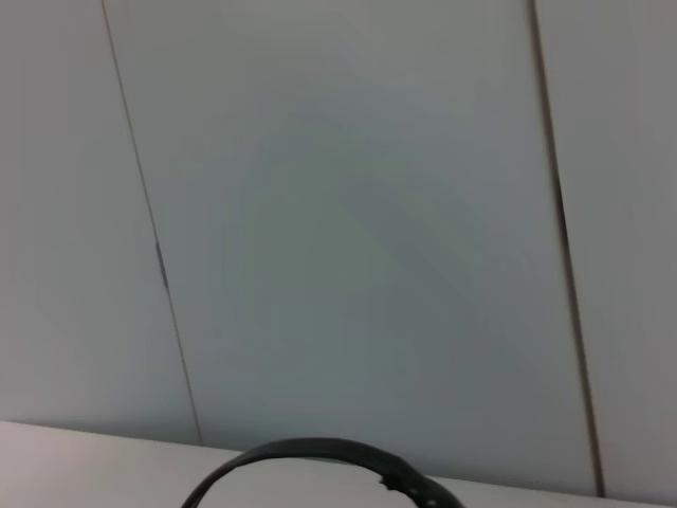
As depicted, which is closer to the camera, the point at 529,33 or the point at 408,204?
the point at 529,33

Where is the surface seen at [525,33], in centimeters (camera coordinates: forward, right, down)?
(42.2, 11.7, -14.5)

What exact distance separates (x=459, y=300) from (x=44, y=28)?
48.6cm

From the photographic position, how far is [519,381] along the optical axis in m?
0.480

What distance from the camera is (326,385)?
57.1 centimetres

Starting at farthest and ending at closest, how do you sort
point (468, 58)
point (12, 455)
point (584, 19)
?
point (12, 455) → point (468, 58) → point (584, 19)

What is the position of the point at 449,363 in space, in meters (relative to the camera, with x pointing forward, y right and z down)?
(0.507, 0.082, 0.086)

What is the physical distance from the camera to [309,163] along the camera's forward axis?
20.83 inches

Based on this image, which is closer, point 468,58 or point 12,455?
point 468,58

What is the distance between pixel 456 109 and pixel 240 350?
306mm

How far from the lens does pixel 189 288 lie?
0.624m

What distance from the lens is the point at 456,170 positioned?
0.467m

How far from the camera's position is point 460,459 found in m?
0.521

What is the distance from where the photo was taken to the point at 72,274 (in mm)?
697

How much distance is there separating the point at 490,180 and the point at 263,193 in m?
0.202

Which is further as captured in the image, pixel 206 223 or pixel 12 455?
pixel 12 455

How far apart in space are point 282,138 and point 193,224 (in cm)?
13.4

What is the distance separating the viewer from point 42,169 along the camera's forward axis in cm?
68.2

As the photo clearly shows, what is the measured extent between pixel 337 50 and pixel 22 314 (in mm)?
502

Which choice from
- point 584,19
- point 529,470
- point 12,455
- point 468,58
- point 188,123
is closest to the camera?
point 584,19

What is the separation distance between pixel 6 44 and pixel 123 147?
181mm

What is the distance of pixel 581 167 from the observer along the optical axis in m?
0.423

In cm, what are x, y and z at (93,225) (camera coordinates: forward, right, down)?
(66.7, -26.0, -3.0)
